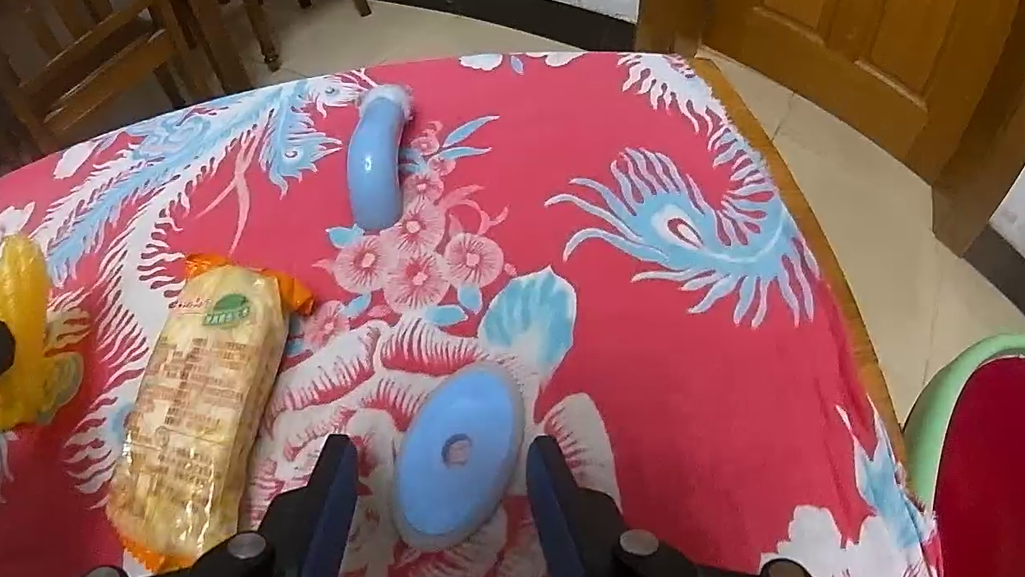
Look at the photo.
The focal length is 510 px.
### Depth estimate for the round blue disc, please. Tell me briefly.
The camera depth at the round blue disc is 12.7cm.

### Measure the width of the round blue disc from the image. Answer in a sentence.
A grasp on the round blue disc requires a jaw opening of about 3.0cm.

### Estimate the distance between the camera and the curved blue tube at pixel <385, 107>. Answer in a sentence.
From the viewpoint of this photo, the curved blue tube at pixel <385, 107> is 18.5cm away.

